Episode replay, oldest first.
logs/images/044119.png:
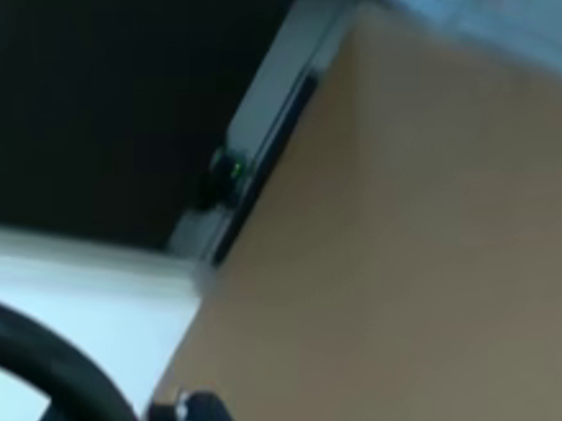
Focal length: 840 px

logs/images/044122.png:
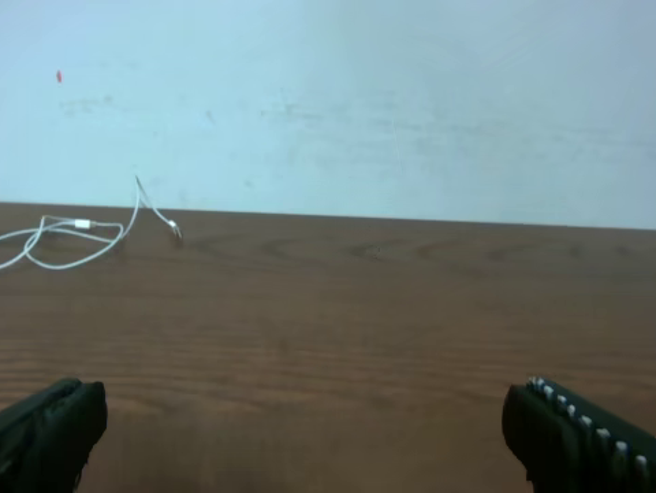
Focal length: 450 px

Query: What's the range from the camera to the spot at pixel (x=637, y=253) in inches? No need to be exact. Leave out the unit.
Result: 27
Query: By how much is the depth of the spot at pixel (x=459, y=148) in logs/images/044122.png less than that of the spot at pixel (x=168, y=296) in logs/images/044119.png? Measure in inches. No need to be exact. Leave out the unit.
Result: 14
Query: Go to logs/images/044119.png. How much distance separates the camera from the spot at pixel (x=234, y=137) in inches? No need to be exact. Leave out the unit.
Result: 42
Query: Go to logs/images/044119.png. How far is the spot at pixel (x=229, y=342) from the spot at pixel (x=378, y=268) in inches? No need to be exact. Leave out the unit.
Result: 8
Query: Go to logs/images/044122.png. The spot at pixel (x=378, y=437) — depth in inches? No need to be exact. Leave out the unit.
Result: 13
